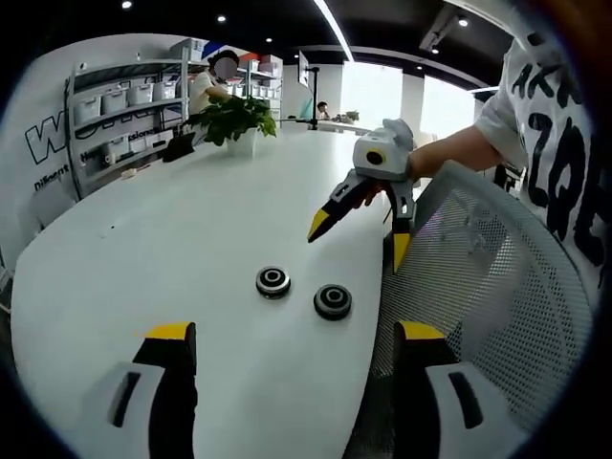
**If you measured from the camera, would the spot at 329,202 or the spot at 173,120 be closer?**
The spot at 329,202.

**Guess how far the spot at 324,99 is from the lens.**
416.8 cm.

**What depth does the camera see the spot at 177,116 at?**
209.9 cm.

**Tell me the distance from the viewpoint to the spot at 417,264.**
24.0 cm.

